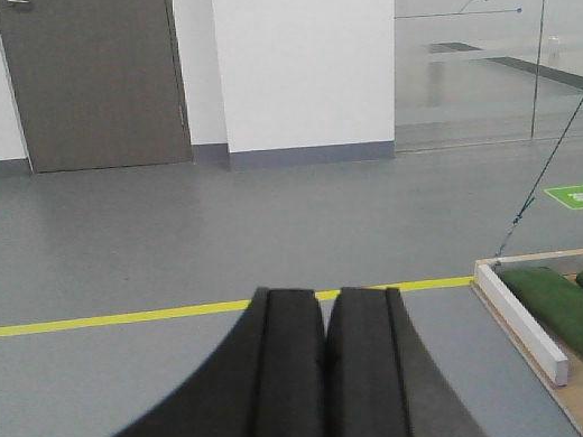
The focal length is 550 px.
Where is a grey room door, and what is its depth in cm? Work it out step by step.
Position in the image: (91, 53)
Opposite edges: (6, 62), (175, 38)
Size in the image = sqrt((175 - 6)^2 + (62 - 38)^2) = 171 px
Physical size ≈ 90.3 cm
Depth = focal length * physical size / size in the image = 550 * 90.3 / 171 = 290.4 cm
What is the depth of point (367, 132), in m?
3.179
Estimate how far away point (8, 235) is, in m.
2.438
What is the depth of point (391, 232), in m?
2.277
